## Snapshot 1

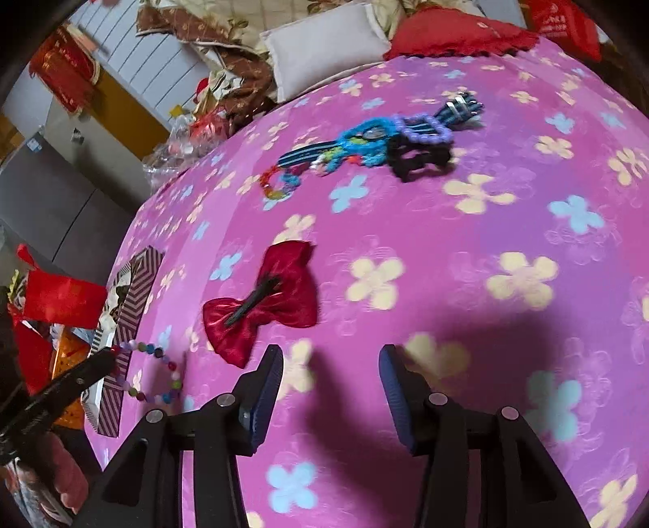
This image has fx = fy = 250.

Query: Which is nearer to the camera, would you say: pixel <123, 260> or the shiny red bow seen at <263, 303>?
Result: the shiny red bow seen at <263, 303>
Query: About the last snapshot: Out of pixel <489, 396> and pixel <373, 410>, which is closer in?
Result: pixel <489, 396>
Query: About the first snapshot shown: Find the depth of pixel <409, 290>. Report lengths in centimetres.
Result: 13.8 cm
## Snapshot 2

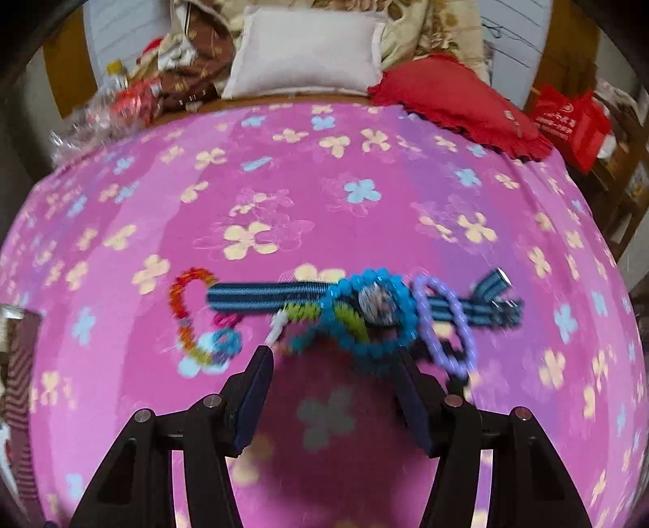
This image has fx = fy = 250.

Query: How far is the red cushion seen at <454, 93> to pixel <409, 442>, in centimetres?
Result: 55.1 cm
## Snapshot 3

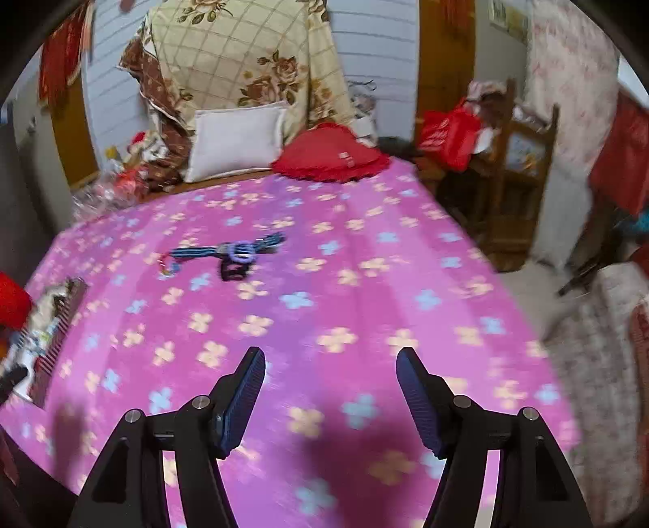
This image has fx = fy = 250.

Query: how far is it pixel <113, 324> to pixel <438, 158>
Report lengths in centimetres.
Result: 124.6 cm
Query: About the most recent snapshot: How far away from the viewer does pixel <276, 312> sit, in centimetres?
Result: 36.1 cm
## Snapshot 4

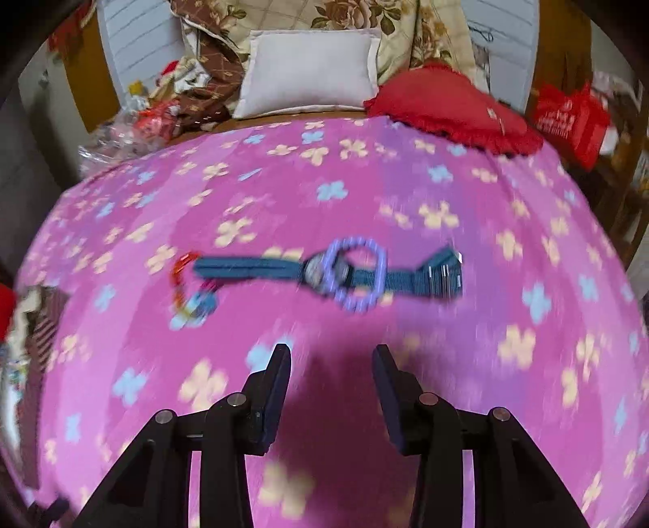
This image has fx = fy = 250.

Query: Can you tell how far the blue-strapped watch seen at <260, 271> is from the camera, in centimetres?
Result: 20.7 cm
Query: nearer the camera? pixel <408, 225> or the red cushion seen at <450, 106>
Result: pixel <408, 225>
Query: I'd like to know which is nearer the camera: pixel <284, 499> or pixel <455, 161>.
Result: pixel <284, 499>
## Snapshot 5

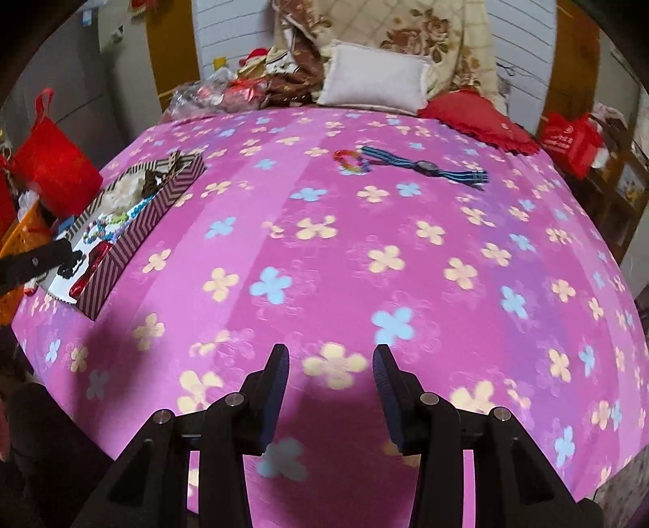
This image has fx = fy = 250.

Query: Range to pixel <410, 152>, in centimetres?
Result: 41.6 cm
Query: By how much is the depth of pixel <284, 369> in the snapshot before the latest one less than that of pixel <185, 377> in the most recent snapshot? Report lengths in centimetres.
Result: 7.1 cm
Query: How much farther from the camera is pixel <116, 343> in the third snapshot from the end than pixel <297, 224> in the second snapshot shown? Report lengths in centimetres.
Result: 10.0 cm
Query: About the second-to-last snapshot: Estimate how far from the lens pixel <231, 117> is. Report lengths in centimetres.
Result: 60.0 cm
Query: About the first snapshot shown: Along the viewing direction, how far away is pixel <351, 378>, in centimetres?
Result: 13.0 cm
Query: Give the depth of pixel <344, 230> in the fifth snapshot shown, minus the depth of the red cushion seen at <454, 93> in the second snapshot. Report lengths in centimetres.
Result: -5.3 cm
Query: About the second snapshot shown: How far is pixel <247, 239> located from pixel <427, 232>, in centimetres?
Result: 15.8 cm
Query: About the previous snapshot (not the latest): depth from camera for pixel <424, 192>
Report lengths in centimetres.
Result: 27.0 cm
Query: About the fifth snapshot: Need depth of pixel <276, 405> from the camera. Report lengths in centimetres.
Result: 8.7 cm
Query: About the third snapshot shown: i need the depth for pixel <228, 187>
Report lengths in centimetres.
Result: 70.3 cm
